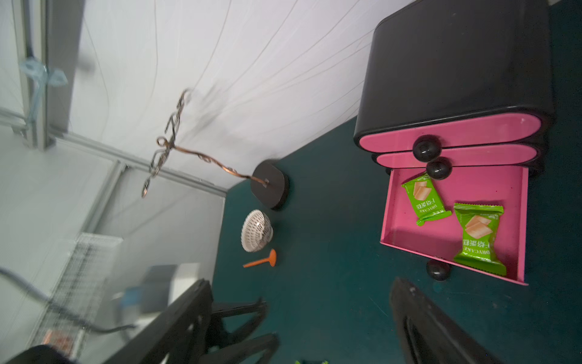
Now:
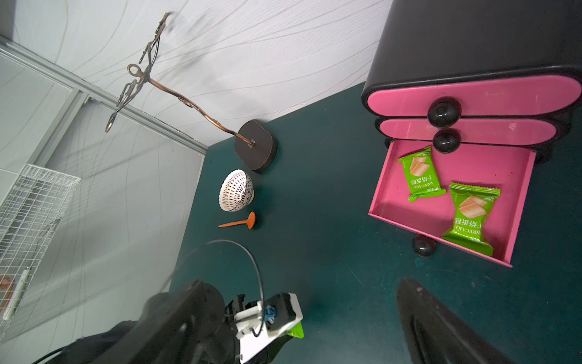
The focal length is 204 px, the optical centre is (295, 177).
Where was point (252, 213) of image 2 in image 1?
[272, 250]
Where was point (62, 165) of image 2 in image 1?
[107, 227]
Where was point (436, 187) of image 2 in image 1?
[441, 210]
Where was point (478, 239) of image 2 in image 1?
[489, 259]
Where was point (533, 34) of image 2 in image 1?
[487, 79]
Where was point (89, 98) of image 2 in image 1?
[126, 166]
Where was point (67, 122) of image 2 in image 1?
[110, 189]
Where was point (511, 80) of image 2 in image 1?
[475, 120]
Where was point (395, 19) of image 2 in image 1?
[373, 71]
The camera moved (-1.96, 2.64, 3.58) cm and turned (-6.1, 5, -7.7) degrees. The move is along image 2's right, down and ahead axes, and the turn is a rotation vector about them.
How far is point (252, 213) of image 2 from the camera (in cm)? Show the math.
In image 1: (272, 250)
Lens distortion: small
Corrected for the turn = (272, 250) rotated by (6.1, -5, 7.7) degrees = (247, 222)
Parallax in y = 222 − 213 = 9 px, too small to triangulate
Estimated depth ≈ 55.2 cm
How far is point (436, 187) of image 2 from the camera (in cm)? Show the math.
In image 1: (441, 210)
Lens distortion: small
Corrected for the turn = (441, 210) rotated by (6.1, -5, 7.7) degrees = (410, 204)
Parallax in x = 410 − 436 = -26 px
Pixels from centre = 410 − 295 = 115 px
Depth = (focal length × move right − pixels from centre × move ahead) ÷ parallax = (204 × (-1.96) − 115 × 3.58) ÷ (-26) = (-399.84 − 411.7) ÷ (-26) = -811.54 ÷ (-26) = 31.2 cm
